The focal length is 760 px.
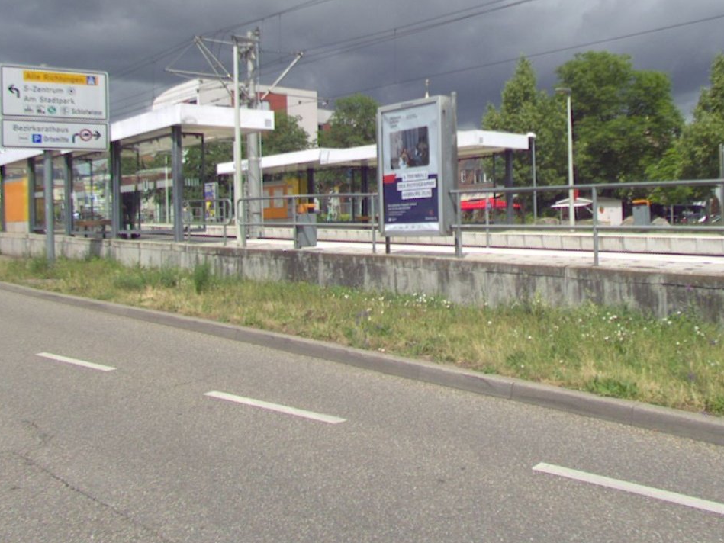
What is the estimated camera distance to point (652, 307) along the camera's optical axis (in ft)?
25.4

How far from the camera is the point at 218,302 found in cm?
1146

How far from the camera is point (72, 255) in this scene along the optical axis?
21.5 metres

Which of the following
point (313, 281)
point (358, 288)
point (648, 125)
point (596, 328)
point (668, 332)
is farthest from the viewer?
point (648, 125)

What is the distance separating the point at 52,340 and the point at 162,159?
34.3 feet

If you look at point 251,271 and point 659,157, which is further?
point 659,157

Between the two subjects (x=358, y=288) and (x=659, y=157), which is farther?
(x=659, y=157)

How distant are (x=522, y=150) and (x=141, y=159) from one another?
11.0m

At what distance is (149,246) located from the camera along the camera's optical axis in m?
20.3

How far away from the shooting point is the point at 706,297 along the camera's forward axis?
729 cm

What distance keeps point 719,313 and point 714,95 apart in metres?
21.8

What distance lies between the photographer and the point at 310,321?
30.5 feet

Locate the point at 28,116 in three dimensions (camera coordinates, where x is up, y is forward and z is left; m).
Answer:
(3.57, 17.94, 7.82)

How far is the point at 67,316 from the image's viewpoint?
12248 millimetres

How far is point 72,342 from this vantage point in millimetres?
9679

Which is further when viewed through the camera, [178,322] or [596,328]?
[178,322]

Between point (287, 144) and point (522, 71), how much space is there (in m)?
18.9

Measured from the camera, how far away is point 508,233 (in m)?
9.31

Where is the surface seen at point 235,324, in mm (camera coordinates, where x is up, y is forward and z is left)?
(-650, 9963, 1623)

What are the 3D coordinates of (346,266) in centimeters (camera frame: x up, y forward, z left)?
(8, 1167, 22)

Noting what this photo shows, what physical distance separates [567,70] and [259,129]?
4610 cm

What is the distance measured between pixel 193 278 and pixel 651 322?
8.78 m

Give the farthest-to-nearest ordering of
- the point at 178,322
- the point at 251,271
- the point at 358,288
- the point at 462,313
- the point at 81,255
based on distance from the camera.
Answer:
the point at 81,255 > the point at 251,271 > the point at 358,288 > the point at 178,322 > the point at 462,313
